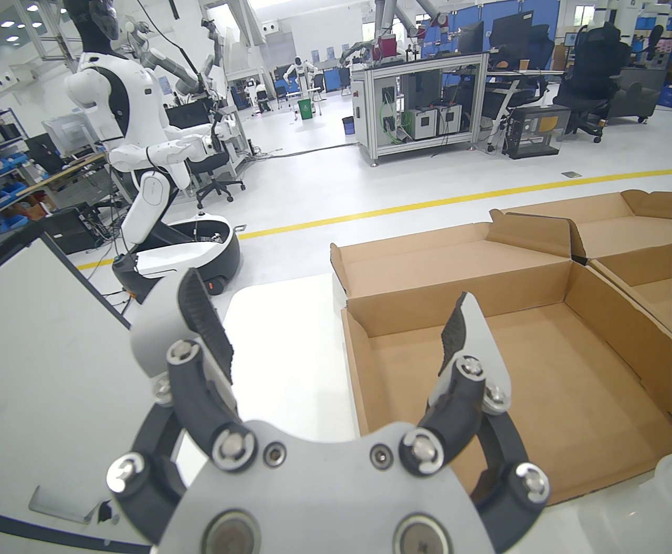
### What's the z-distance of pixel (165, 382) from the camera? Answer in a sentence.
It's about 0.08 m away.

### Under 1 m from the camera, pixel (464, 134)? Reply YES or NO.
NO

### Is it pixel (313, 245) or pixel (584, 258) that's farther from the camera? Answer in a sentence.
Pixel (313, 245) is further.

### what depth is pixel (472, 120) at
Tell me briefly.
2.54 m.

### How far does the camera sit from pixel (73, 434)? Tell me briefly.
0.36 m or so.

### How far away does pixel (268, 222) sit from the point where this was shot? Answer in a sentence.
That's 2.22 m.

